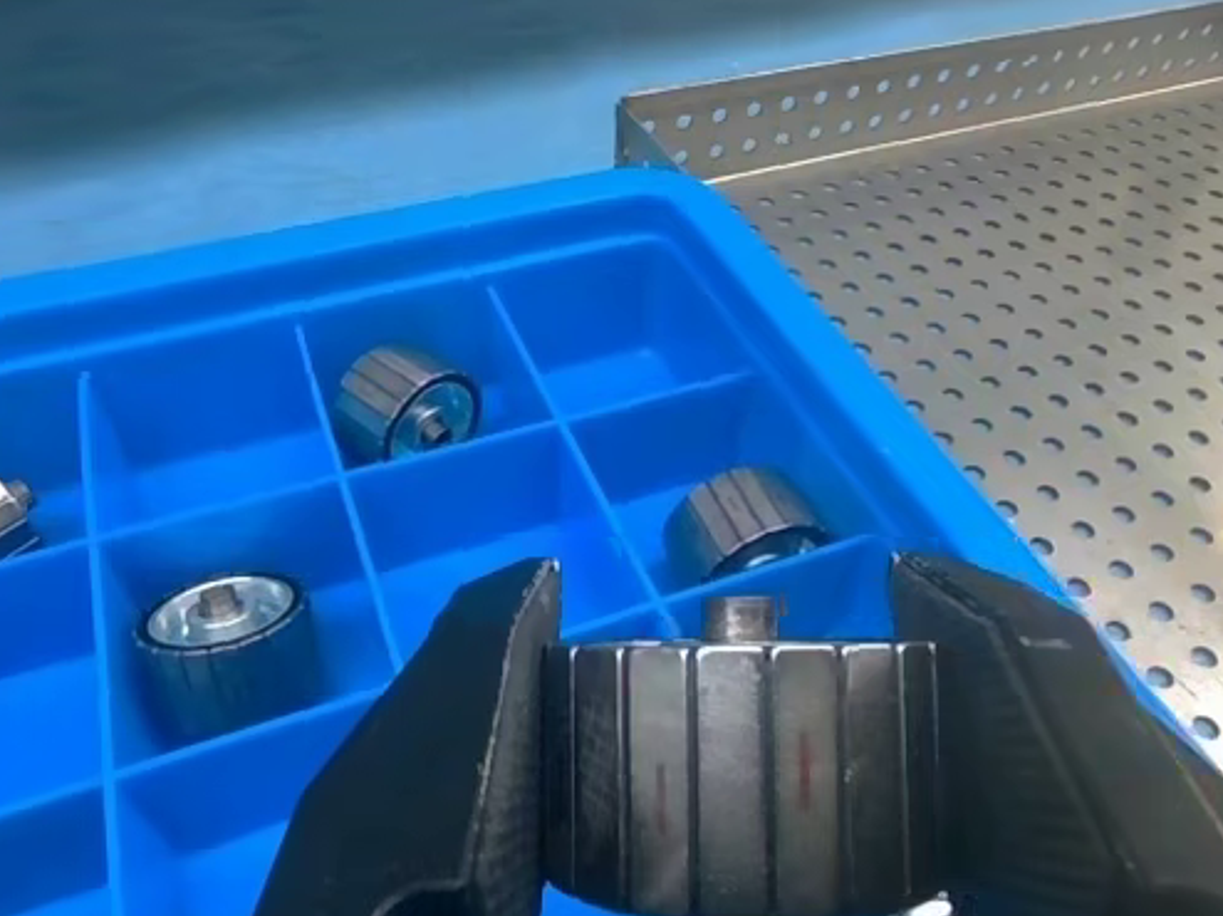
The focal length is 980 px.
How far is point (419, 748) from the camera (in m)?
0.067
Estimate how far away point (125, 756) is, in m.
0.172
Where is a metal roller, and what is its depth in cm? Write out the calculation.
Pixel: (738, 776)
Endpoints: (545, 763), (937, 763)
Size in the image = 937 − 545 = 392 px
Physical size ≈ 3.2 cm
Depth = focal length × physical size / size in the image = 980 × 3.2 / 392 = 8.0 cm
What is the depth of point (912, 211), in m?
0.361
